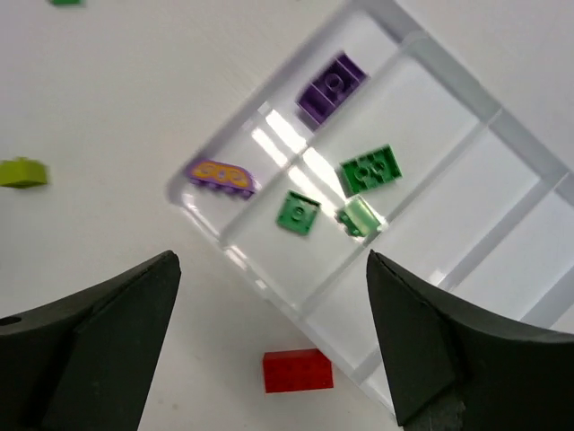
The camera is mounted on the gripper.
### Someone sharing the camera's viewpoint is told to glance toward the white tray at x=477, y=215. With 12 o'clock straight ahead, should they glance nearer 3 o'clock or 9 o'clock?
3 o'clock

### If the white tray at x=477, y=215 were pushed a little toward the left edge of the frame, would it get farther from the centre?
No

